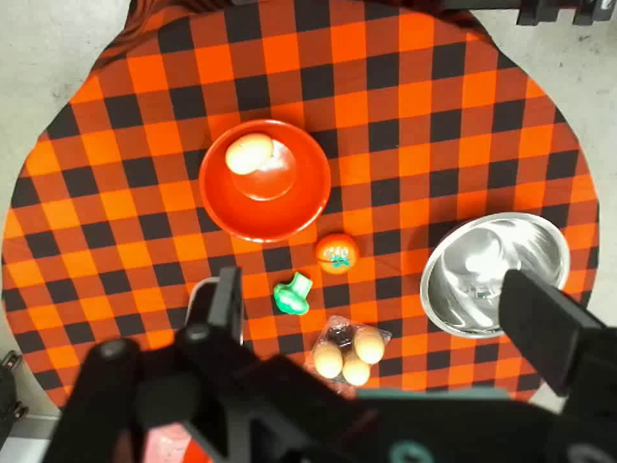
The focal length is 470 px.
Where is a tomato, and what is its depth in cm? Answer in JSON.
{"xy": [336, 253], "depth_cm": 65.5}
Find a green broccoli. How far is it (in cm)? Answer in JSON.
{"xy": [292, 294], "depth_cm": 69.0}
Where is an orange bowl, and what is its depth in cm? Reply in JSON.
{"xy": [280, 213], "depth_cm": 65.1}
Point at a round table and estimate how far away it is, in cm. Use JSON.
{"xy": [125, 193], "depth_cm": 64.7}
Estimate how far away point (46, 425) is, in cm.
193.0
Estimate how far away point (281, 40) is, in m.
0.565
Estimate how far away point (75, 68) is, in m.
1.323
